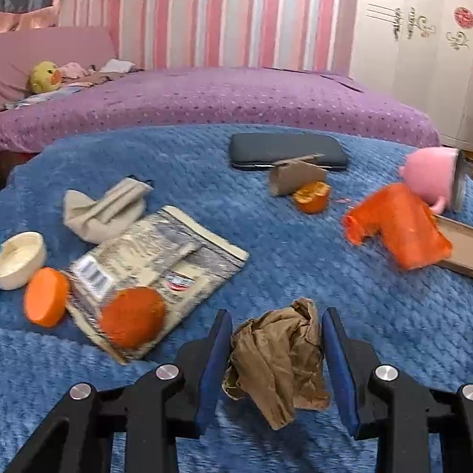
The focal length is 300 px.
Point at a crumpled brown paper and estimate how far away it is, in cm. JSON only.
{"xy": [279, 360], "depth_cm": 10.5}
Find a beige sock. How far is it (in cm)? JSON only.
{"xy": [108, 210], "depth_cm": 22.7}
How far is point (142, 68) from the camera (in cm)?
236.0
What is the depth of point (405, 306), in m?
0.194
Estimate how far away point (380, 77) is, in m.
2.027
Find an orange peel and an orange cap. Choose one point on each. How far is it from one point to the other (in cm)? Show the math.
Orange peel: pixel (311, 197), depth: about 27.8 cm
Orange cap: pixel (46, 296), depth: about 14.5 cm
Difference in the image plane: about 19.6 cm
Depth difference = 27.8 - 14.5 = 13.3 cm
Straight-line distance = sqrt(difference in the image plane^2 + depth difference^2) = sqrt(19.6^2 + 13.3^2) = 23.7 cm
